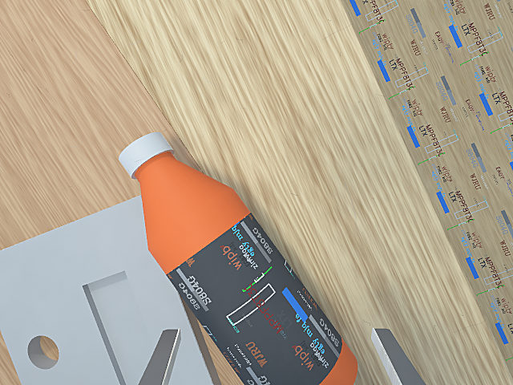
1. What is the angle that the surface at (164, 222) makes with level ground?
around 27°
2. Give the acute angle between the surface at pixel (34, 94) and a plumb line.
around 90°
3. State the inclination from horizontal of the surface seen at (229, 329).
around 15°
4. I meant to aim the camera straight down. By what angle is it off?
around 9°
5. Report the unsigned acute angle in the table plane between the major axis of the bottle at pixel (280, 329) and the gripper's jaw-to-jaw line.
around 54°
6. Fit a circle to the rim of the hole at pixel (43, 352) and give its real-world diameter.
around 1.0 inches
